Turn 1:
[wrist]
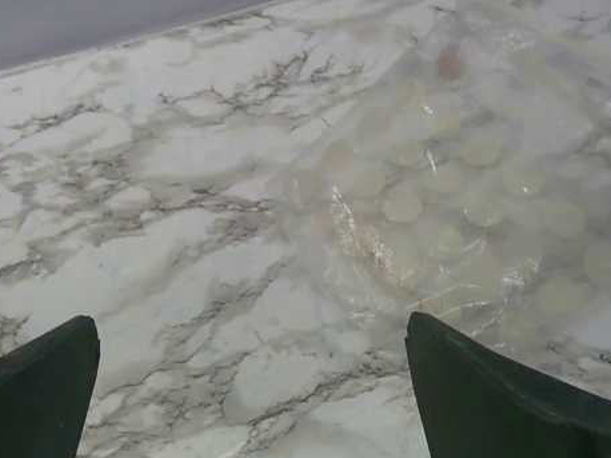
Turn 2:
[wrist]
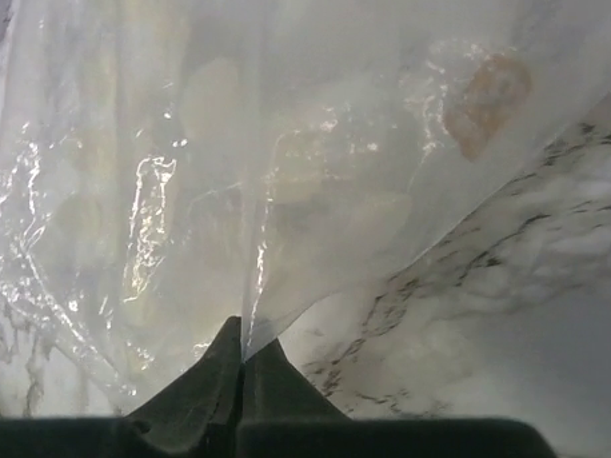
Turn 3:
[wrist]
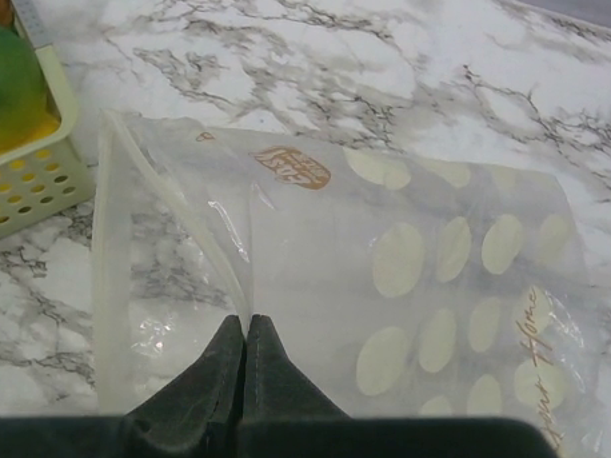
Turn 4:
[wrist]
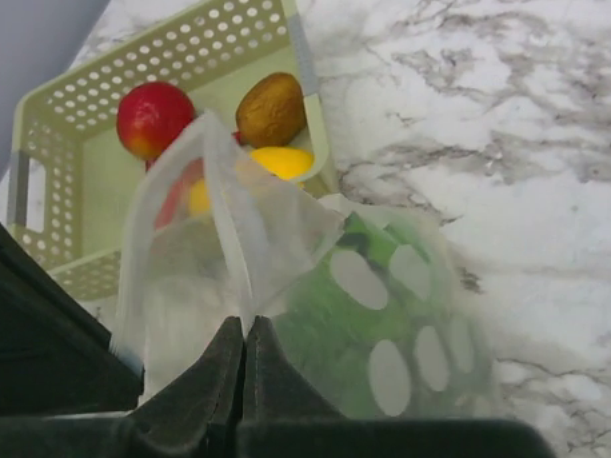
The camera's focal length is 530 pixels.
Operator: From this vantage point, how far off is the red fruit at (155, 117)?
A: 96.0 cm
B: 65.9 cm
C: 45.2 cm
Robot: C: 45.2 cm
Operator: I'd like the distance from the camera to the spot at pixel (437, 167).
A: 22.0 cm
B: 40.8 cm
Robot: B: 40.8 cm
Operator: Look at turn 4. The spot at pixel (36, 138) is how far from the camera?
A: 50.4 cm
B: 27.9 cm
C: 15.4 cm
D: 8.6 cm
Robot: A: 50.4 cm
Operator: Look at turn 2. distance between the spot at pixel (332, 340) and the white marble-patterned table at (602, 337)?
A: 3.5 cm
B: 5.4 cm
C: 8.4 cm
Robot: C: 8.4 cm
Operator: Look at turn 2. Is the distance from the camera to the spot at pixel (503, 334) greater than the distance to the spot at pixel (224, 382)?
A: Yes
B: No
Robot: A: Yes
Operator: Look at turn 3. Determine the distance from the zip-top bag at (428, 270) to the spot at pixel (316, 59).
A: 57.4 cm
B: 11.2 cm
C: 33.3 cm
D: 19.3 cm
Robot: D: 19.3 cm
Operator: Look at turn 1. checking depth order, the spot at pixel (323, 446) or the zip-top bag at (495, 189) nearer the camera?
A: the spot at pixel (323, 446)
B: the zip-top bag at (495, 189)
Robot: A: the spot at pixel (323, 446)
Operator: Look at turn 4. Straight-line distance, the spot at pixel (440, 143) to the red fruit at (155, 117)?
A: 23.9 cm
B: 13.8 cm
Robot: A: 23.9 cm
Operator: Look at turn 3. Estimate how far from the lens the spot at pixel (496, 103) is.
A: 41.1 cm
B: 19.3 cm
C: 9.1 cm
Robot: A: 41.1 cm
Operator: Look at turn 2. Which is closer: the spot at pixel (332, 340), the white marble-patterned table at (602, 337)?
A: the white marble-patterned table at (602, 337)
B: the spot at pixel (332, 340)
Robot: A: the white marble-patterned table at (602, 337)
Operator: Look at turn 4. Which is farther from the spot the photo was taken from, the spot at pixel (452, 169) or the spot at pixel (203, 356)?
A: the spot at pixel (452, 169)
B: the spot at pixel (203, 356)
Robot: A: the spot at pixel (452, 169)
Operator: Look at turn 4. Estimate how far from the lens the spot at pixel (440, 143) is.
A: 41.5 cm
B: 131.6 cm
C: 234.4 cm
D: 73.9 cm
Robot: A: 41.5 cm
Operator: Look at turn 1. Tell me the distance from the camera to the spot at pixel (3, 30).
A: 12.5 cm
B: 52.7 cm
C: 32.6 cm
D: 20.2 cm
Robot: B: 52.7 cm
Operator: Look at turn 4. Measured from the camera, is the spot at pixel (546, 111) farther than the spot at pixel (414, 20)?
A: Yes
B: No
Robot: B: No
